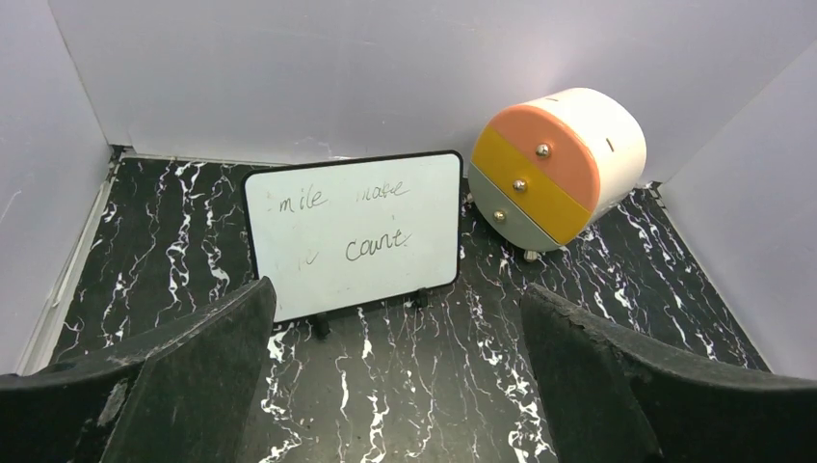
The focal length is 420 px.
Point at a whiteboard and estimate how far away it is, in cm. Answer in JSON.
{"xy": [353, 221], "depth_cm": 55.0}
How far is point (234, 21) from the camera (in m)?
0.585
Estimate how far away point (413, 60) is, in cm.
67.4
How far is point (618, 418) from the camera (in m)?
0.081
